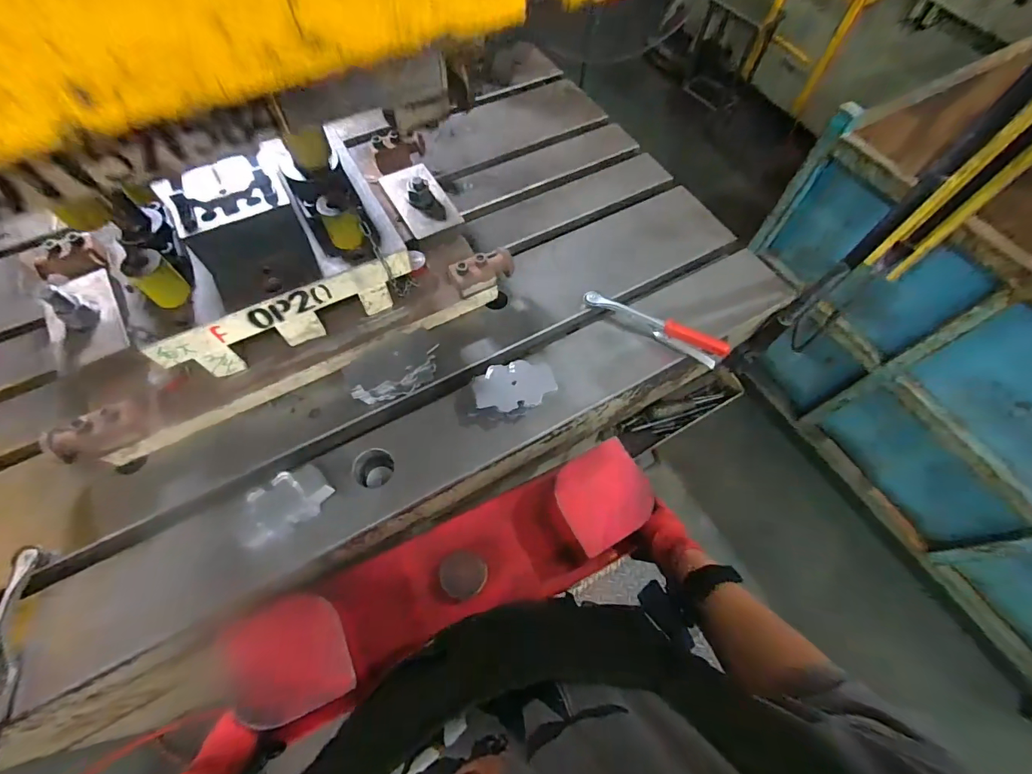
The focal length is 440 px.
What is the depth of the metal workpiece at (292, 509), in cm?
52.0
